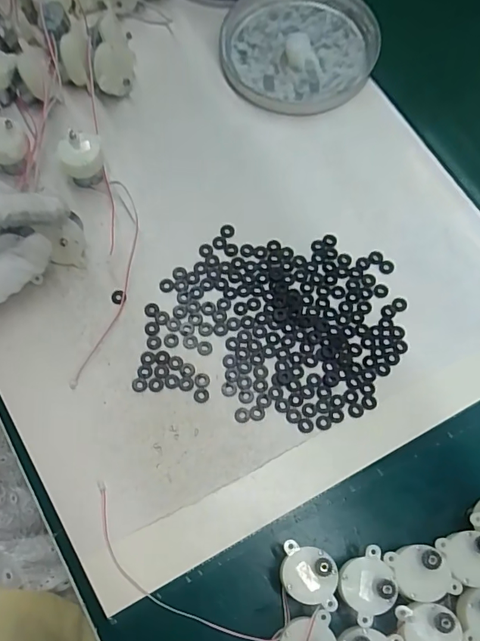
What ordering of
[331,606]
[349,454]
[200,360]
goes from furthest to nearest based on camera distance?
1. [200,360]
2. [349,454]
3. [331,606]

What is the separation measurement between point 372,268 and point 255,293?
0.297 ft

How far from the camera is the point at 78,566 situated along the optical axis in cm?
24.3

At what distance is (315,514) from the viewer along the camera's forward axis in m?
0.268

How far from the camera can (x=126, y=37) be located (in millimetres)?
437

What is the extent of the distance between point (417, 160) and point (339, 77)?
0.342ft

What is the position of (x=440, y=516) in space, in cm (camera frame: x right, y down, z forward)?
(13.1, 13.0, 27.0)

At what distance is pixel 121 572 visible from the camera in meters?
0.242

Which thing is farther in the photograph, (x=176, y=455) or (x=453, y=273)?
(x=453, y=273)

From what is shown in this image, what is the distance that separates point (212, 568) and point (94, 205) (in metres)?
0.288

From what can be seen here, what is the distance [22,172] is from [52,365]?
0.542ft

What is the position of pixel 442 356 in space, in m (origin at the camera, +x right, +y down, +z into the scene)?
(0.142, 0.033, 0.325)

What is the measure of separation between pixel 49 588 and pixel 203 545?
0.370ft

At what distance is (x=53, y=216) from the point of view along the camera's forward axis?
319 mm

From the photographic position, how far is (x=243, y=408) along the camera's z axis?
0.300 meters

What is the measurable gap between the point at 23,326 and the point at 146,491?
15.3 cm

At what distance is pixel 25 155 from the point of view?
1.253 ft

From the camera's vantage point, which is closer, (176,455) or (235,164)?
(176,455)

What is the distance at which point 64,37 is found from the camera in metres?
0.410

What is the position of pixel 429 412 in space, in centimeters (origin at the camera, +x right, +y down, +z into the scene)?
(12.9, 6.8, 30.4)

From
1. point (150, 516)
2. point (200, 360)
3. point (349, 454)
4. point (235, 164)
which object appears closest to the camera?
point (150, 516)

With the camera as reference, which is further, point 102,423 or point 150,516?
point 102,423

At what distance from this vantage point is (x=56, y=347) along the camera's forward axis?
0.318m
